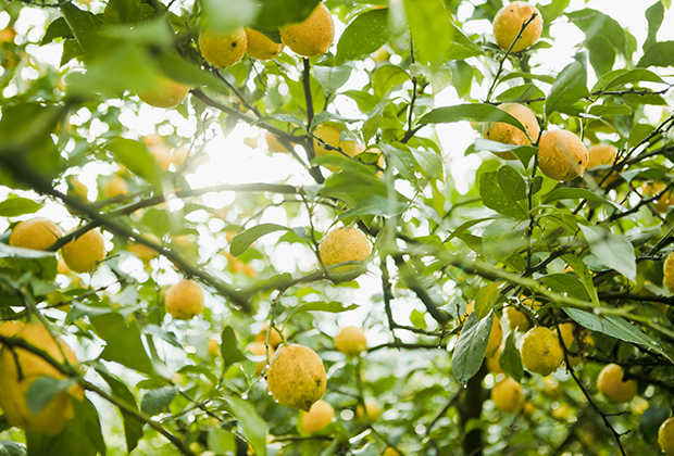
Input: Work out how far the ripe lemon at pixel <296, 377> is from the camera's viewpoint. Roughly is fine.
Output: Roughly 24 inches.
Input: From where this photo was taken, how far away is the green leaf at pixel <471, 346>? Roughly is fine.
Output: Roughly 24 inches.
Input: Which is nearest the camera out of the spot at <600, 27> and the spot at <39, 326>?
Output: The spot at <39, 326>.
Input: Roughly how far is the green leaf at pixel <471, 346> from the ripe lemon at pixel <296, 377> in the actual scene? Roughly is fine.
Output: Roughly 7 inches.
Input: How far is the spot at <39, 326> from the spot at <576, 86>? Roughly is fine.
Output: Roughly 21 inches.
